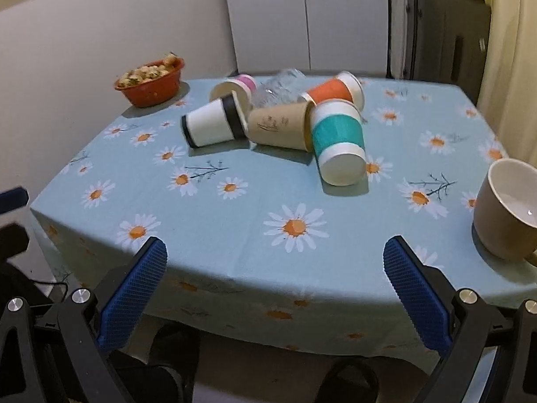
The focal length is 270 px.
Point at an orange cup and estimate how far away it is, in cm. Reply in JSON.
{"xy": [343, 86], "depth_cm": 39.7}
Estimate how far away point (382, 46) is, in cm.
146.4
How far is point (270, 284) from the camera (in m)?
0.227
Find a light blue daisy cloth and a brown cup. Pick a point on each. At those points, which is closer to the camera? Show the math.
Light blue daisy cloth: at (275, 255), depth ≈ 25.1 cm
Brown cup: at (280, 126), depth ≈ 34.8 cm
Depths: 25.1 < 34.8
Closer: light blue daisy cloth
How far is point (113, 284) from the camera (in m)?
0.073
